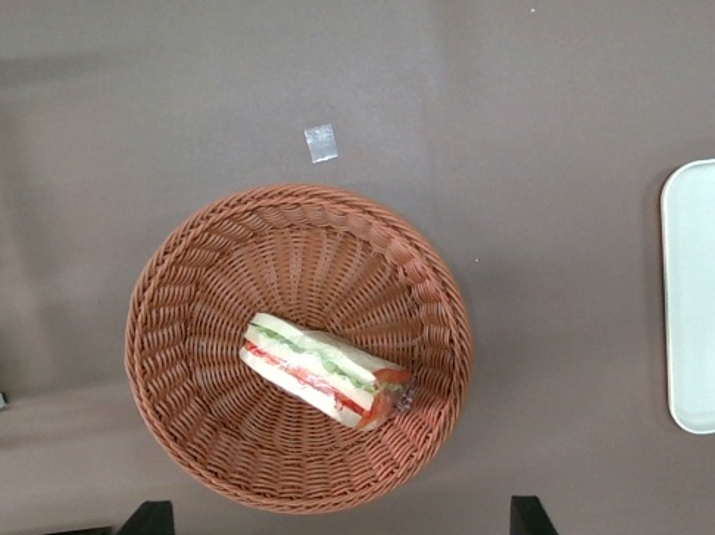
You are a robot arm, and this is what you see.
Q1. Given the location of the basket at x=315, y=256, what camera-frame translation (left/right, up/down, forward/back) would bring the sandwich at x=355, y=385 to it? Answer in metres. Count right and down and forward as positive.
A1. -0.040, -0.104, 0.082

Q2. Does the basket at x=315, y=256 span less than 0.4 m in width? Answer yes or no.
A2. yes

